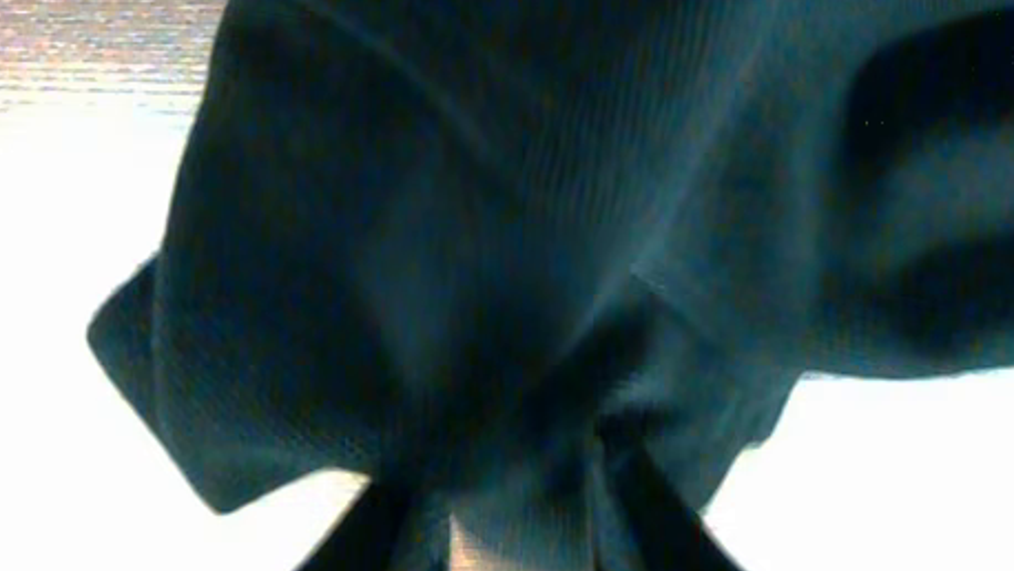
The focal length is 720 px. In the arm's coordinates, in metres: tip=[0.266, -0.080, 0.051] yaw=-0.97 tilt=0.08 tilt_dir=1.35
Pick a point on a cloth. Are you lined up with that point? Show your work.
Cloth: at (514, 129)
Spot straight below the gripper: (536, 243)
Gap right in the picture ≈ -0.004 m
Gap up in the picture ≈ 0.033 m
Picture right, in the arm's axes = (cos(yaw), sin(yaw)) = (cos(-0.97), sin(-0.97)) = (0.565, -0.825)
Picture up, in the arm's axes = (-sin(yaw), cos(yaw)) = (0.825, 0.565)
Move = gap right × picture right + gap up × picture up = -0.004 × (0.565, -0.825) + 0.033 × (0.825, 0.565) = (0.025, 0.022) m
Goal = tip + move = (0.266, -0.080) + (0.025, 0.022) = (0.291, -0.058) m
Distance to move = √(0.025² + 0.022²) = 0.033 m
Lined up (within 0.02 m)? 0.033 ≥ 0.02, so no
